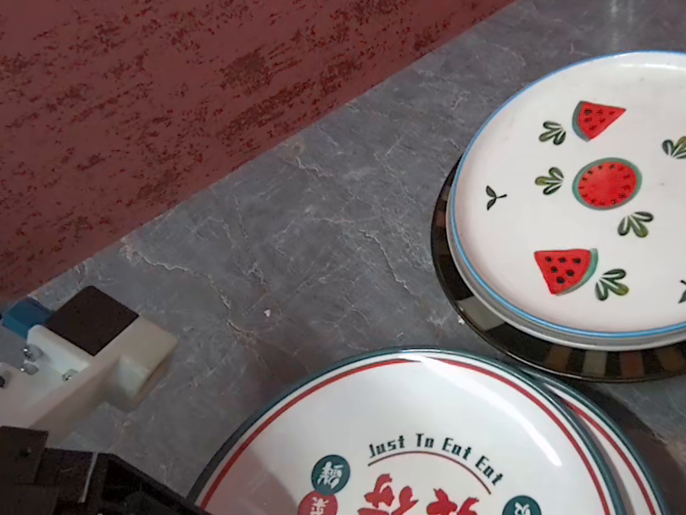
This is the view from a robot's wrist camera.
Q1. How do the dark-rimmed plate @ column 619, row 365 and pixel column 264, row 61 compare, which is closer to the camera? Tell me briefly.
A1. The dark-rimmed plate @ column 619, row 365 is closest.

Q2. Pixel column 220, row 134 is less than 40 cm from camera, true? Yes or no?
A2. No.

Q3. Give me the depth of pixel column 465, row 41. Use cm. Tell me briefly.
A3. Around 52.5 cm.

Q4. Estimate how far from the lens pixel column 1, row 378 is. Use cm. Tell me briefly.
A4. 28.6 cm from the camera.

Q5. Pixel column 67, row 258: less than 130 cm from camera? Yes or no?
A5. Yes.

